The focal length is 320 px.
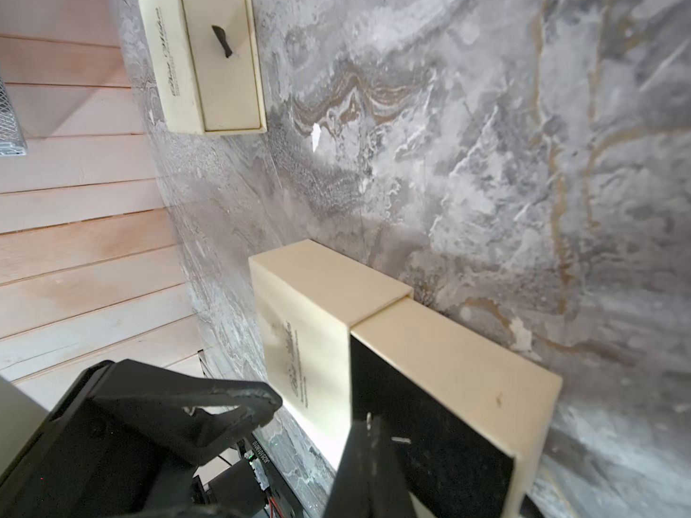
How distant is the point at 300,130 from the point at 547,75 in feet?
0.39

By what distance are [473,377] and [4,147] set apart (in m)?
0.59

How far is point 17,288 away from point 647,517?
27.76 inches

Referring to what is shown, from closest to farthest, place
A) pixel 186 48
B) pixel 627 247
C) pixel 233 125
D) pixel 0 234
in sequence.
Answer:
pixel 627 247 → pixel 186 48 → pixel 233 125 → pixel 0 234

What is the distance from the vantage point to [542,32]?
2.79 inches

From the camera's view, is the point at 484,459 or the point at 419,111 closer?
the point at 484,459

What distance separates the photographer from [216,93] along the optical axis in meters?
0.17

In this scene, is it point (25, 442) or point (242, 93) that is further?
point (242, 93)

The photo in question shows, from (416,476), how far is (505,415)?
0.123 feet

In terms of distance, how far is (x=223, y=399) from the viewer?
149mm

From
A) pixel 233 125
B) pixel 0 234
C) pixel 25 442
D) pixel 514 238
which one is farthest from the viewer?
pixel 0 234

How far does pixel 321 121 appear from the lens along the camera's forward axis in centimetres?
14.8

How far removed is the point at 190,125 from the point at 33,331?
0.55m

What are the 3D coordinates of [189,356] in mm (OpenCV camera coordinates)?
(-308, 181, 663)

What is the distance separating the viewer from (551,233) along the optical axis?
0.263ft

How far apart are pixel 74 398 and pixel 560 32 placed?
0.22 m

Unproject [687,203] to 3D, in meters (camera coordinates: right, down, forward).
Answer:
(0.069, -0.010, 0.058)

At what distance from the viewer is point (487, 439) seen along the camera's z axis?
72mm

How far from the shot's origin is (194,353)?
666 millimetres

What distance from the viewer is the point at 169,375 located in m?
0.15

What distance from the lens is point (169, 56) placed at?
0.610 ft

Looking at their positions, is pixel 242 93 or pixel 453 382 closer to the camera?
pixel 453 382

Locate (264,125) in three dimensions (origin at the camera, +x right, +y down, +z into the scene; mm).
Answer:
(-47, -73, 190)
